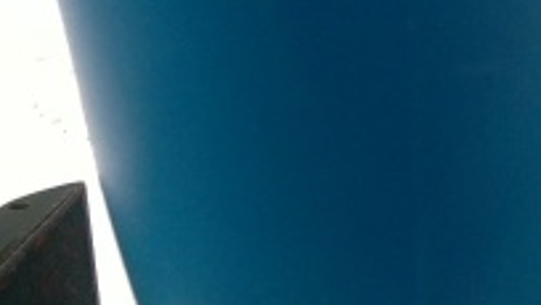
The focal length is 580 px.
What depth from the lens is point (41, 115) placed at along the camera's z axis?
237mm

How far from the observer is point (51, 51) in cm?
28.5

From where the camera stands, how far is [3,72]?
275mm

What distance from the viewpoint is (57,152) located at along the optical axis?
0.697 feet

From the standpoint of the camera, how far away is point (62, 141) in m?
0.22

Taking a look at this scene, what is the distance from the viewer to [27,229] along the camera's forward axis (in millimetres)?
77

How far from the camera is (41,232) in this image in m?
0.08
